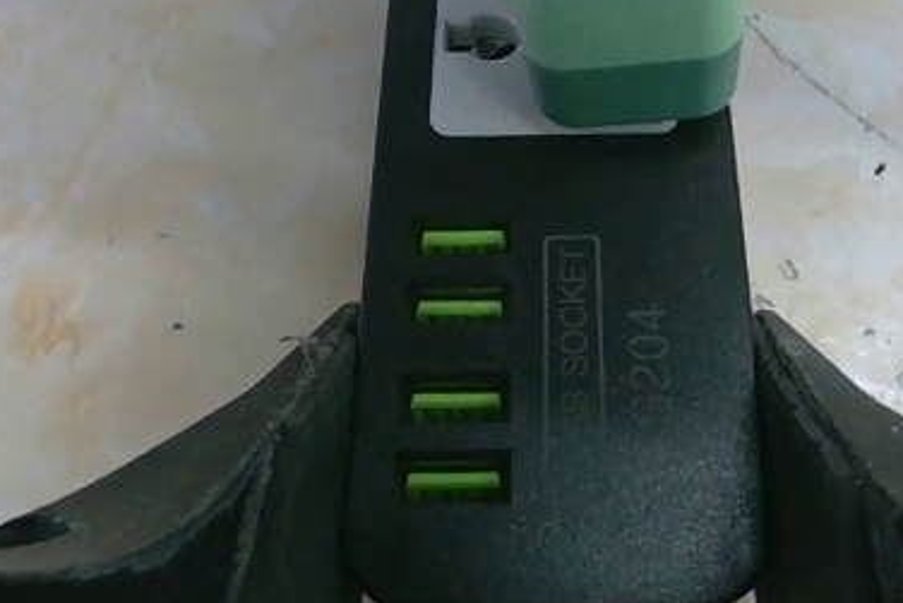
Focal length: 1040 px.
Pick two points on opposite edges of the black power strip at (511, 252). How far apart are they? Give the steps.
True size ≈ 4.7 cm
Opposite edges: (368, 252), (743, 252)
Apparent size = 743 - 368 = 375 px
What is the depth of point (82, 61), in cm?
19.0
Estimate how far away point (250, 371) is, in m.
0.166
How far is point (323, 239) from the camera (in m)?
0.175
